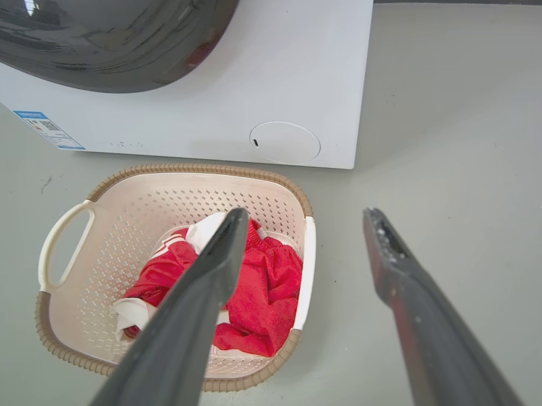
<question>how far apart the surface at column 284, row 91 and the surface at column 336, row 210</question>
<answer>Roughly 8.9 inches.</answer>
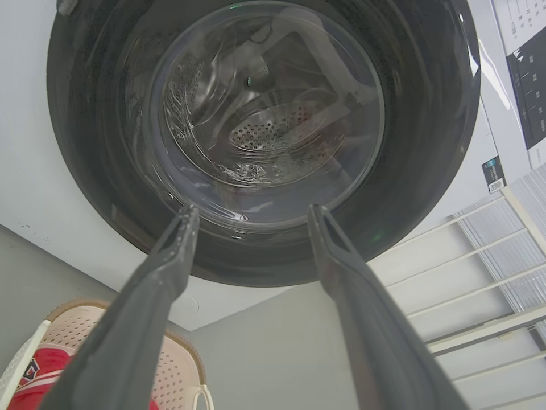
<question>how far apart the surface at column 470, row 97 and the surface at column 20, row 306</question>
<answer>Roughly 28.7 inches.</answer>
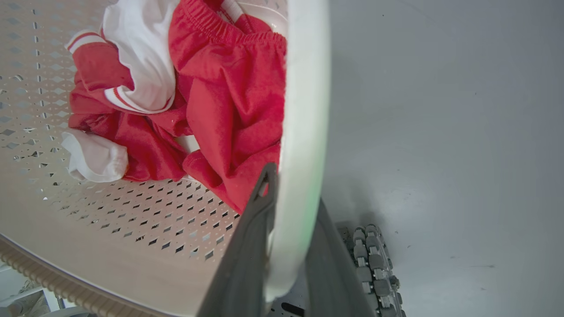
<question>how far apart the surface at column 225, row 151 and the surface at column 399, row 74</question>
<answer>Roughly 13.8 inches.</answer>
